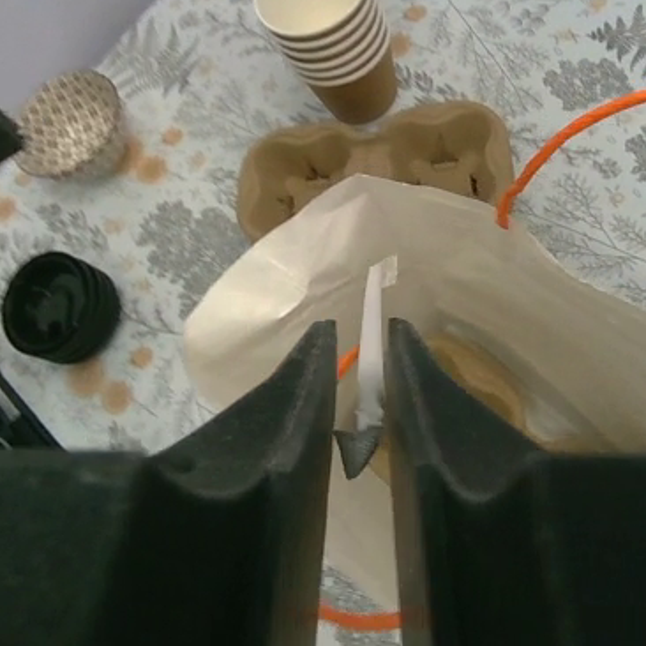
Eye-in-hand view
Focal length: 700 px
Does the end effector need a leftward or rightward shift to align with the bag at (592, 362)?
right
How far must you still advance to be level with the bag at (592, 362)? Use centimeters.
around 9.6 centimeters
